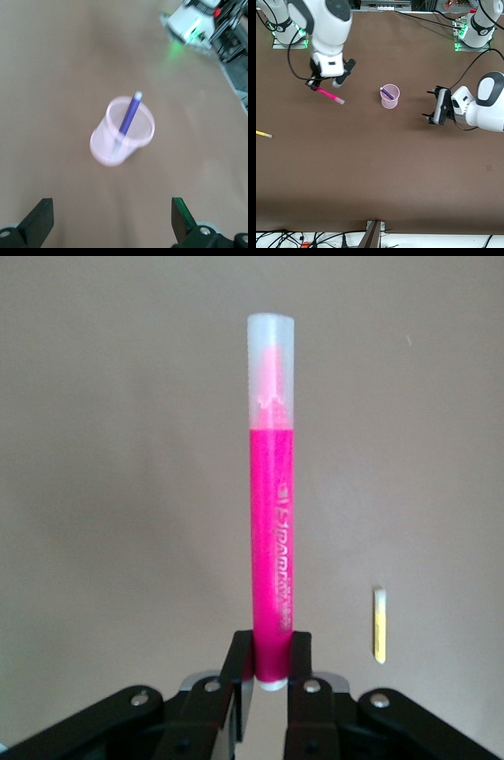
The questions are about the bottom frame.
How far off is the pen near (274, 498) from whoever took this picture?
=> 13.0 cm.
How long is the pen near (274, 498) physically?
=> 12.5 cm.
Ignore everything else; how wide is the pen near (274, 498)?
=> 1.4 cm.
